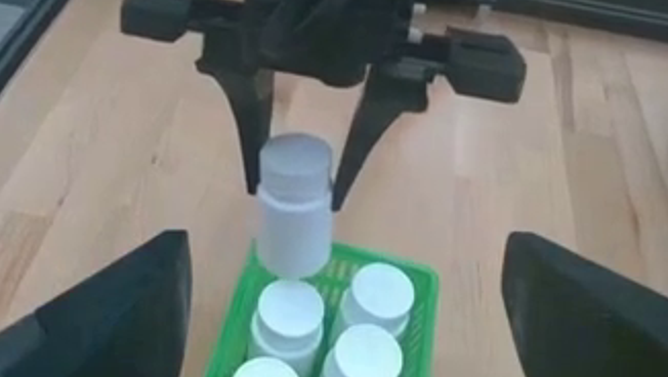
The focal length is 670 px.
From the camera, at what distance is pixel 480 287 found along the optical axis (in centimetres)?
47.7

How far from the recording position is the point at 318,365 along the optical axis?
39.8 centimetres

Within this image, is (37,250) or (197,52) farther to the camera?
(197,52)

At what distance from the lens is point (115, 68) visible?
0.567 meters

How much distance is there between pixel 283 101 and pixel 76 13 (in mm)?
224

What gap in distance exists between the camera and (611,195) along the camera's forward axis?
55.5cm

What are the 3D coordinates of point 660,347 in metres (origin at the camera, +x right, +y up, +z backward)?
(0.033, -0.016, -0.071)

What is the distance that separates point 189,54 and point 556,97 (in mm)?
338

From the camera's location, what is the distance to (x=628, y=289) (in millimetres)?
87

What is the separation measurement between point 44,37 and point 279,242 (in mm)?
373

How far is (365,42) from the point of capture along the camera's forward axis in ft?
0.816

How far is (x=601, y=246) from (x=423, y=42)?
28.5cm

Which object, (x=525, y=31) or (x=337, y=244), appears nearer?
(x=337, y=244)

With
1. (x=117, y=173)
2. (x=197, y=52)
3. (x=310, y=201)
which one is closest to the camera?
(x=310, y=201)

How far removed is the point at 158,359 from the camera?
8.7 cm

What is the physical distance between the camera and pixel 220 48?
0.296 metres

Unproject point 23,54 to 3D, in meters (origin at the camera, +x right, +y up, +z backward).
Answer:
(-0.277, 0.120, -0.569)

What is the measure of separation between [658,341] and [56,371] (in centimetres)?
6.1

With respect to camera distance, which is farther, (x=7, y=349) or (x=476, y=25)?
(x=476, y=25)

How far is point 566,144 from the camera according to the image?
586 millimetres

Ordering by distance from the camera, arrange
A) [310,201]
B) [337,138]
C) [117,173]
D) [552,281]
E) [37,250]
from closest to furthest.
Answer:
1. [552,281]
2. [310,201]
3. [37,250]
4. [117,173]
5. [337,138]

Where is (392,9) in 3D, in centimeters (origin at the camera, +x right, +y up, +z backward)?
(2.1, 6.7, -25.0)

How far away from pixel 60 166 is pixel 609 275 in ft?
1.534
